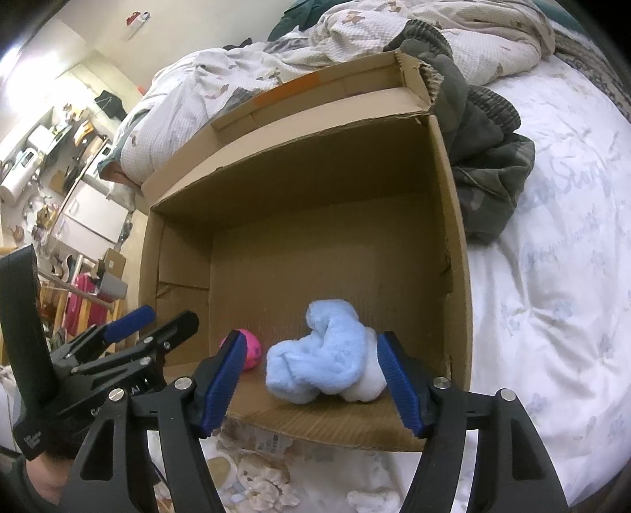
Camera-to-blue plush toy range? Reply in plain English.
The distance between the lens and the blue plush toy is 0.147 m.
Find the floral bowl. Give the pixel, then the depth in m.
I can't find the floral bowl in this picture.
